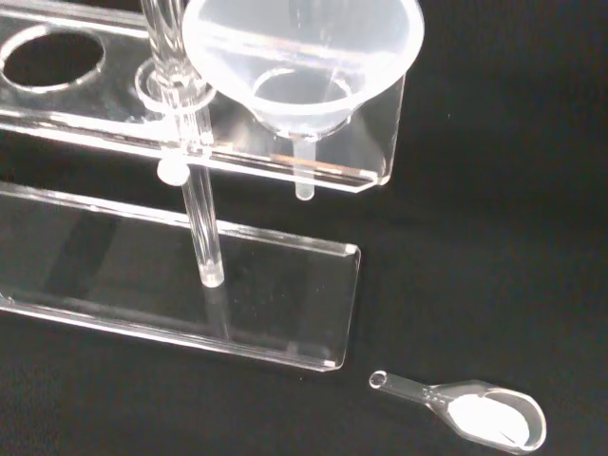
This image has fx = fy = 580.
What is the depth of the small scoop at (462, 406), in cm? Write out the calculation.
True span ~ 10.9 cm
Edge pixels: (370, 377), (545, 432)
Span in pixels = sqrt((545 - 370)**2 + (432 - 377)**2) = 183 px
Distance = focal length * true span / span in pixels = 580 * 10.9 / 183 = 34.5 cm
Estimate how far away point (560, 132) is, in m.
0.508
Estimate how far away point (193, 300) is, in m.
0.399
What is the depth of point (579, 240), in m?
0.444
